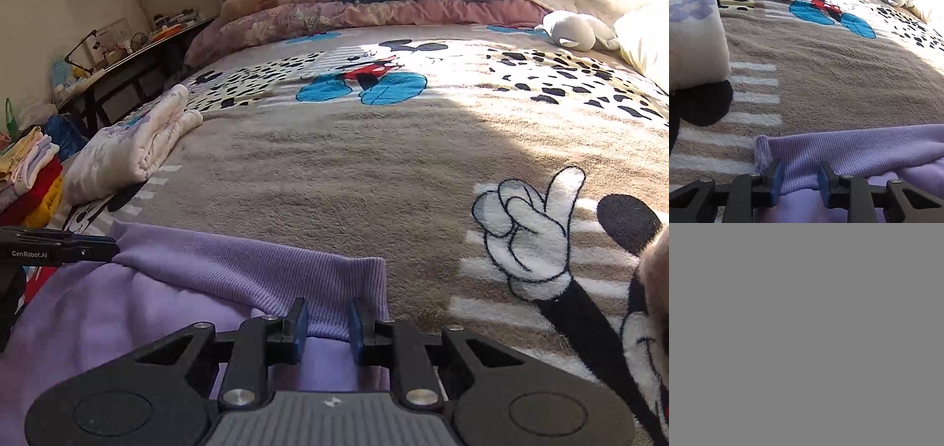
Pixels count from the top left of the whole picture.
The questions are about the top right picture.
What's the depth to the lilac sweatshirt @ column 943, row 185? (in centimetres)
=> 15.9 cm
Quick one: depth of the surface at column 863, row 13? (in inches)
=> 19.7 in
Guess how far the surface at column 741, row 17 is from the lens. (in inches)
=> 12.0 in
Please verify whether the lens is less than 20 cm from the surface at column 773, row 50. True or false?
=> false
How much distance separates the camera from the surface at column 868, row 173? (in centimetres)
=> 15.4 cm
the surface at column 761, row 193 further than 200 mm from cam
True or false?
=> false
